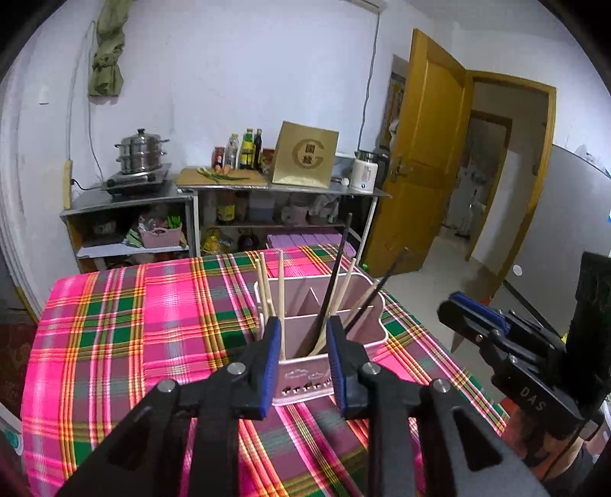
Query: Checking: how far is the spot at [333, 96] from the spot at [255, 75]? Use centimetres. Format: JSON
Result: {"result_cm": 54.7}
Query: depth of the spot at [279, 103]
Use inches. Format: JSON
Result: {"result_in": 48.4}
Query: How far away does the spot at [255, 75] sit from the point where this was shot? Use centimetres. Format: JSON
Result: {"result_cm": 107.5}
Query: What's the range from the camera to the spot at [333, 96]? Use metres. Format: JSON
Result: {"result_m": 1.303}
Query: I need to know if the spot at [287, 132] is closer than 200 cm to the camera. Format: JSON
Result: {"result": true}
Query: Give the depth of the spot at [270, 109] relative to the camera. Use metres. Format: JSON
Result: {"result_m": 1.233}
